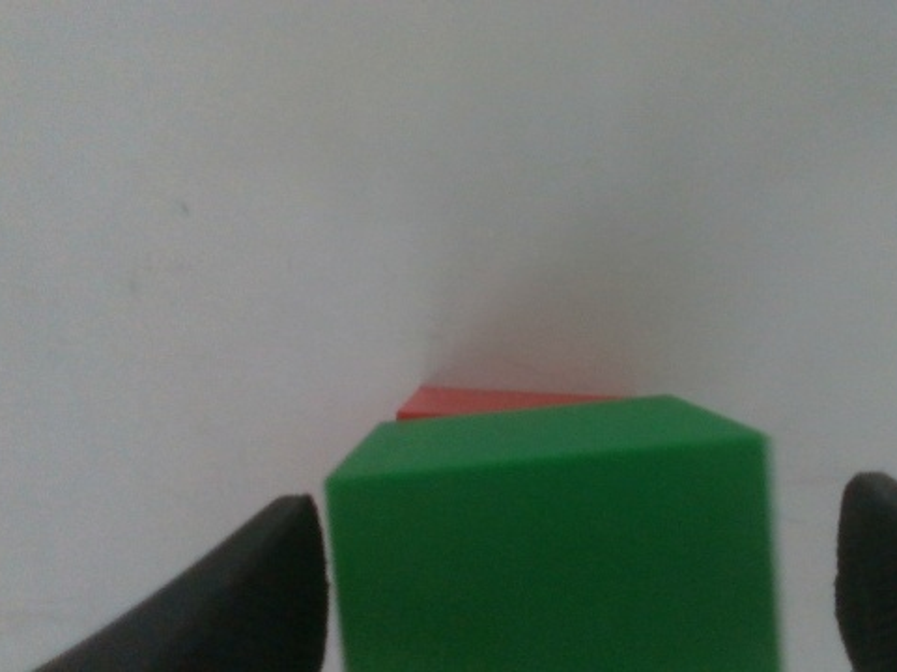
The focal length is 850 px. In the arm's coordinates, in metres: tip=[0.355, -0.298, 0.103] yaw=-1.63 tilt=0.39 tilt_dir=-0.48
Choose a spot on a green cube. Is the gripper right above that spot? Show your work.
Green cube: pixel (554, 544)
Where the gripper would land: (590, 556)
Gap right in the image ~ -0.007 m
Gap up in the image ~ 0.005 m
Image right, in the arm's axes = (cos(yaw), sin(yaw)) = (cos(-1.63), sin(-1.63)) = (-0.059, -0.998)
Image up, in the arm's axes = (-sin(yaw), cos(yaw)) = (0.998, -0.059)
Move = gap right * image right + gap up * image up = -0.007 * (-0.059, -0.998) + 0.005 * (0.998, -0.059) = (0.005, 0.007) m
New position = tip + move = (0.355, -0.298) + (0.005, 0.007) = (0.360, -0.291) m
Distance to move = sqrt(0.005**2 + 0.007**2) = 0.009 m
Lined up (within 0.02 m)? 0.009 < 0.02, so yes
